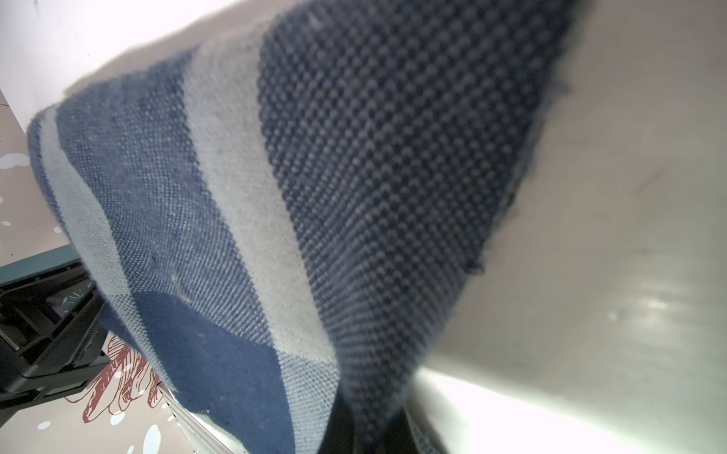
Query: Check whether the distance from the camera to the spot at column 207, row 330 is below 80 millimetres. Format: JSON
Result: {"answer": false}
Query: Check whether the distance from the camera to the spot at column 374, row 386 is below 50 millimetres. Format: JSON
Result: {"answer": false}
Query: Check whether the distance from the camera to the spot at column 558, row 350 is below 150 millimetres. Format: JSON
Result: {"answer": true}
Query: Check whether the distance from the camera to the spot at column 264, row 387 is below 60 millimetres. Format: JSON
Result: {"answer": false}
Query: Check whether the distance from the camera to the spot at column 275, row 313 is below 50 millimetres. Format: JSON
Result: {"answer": false}
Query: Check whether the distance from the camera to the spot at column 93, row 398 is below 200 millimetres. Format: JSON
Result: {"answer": false}
